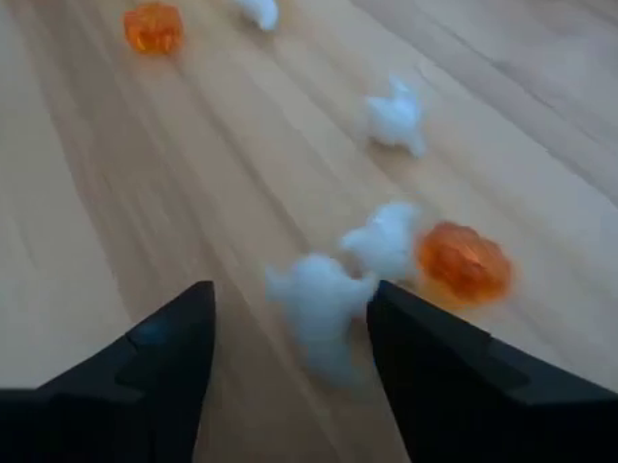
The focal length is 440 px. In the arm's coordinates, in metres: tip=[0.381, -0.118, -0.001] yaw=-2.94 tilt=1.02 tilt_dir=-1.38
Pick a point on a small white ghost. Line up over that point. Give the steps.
Small white ghost: at (318, 302)
Spot straight below the gripper: (289, 307)
Offset right in the image ≈ 0.007 m
Offset up in the image ≈ 0.001 m
Image right, in the arm's axes = (cos(yaw), sin(yaw)) = (cos(-2.94), sin(-2.94)) = (-0.980, -0.200)
Image up, in the arm's axes = (-sin(yaw), cos(yaw)) = (0.200, -0.980)
Move = offset right · image right + offset up · image up = 0.007 · (-0.980, -0.200) + 0.001 · (0.200, -0.980) = (-0.007, -0.002) m
Target = tip + move = (0.381, -0.118) + (-0.007, -0.002) = (0.374, -0.120) m
Length of the move = √((-0.007)² + (-0.002)²) = 0.007 m
Lined up to begin with (within 0.02 m)? 0.007 < 0.02, so yes
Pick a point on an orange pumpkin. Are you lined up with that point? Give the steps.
Orange pumpkin: at (463, 260)
Spot straight below the gripper: (289, 307)
Offset right in the image ≈ 0.043 m
Offset up in the image ≈ 0.007 m
Image right, in the arm's axes = (cos(yaw), sin(yaw)) = (cos(-2.94), sin(-2.94)) = (-0.980, -0.200)
Image up, in the arm's axes = (-sin(yaw), cos(yaw)) = (0.200, -0.980)
Move = offset right · image right + offset up · image up = 0.043 · (-0.980, -0.200) + 0.007 · (0.200, -0.980) = (-0.041, -0.015) m
Target = tip + move = (0.381, -0.118) + (-0.041, -0.015) = (0.340, -0.133) m
Length of the move = √((-0.041)² + (-0.015)²) = 0.044 m
Lined up (within 0.02 m)? 0.044 ≥ 0.02, so no
